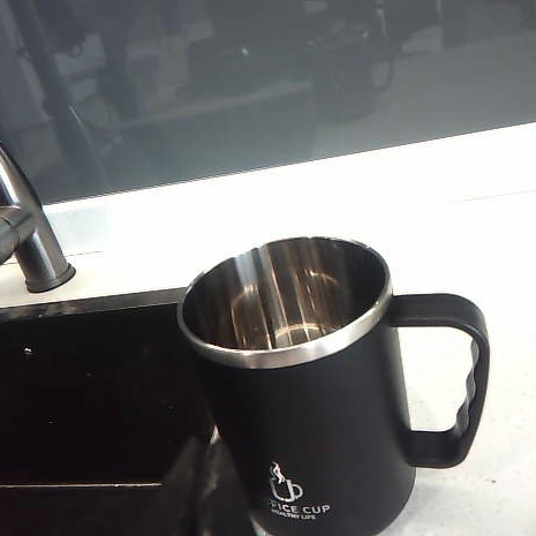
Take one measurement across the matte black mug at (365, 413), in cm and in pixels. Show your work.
True size ~ 12.1 cm
Edge pixels: (300, 238), (401, 509)
Size in the image = sqrt((401 - 300)**2 + (509 - 238)**2) = 289 px
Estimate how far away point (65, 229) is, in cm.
56.1
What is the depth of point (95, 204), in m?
0.541
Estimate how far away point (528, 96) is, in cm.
44.6
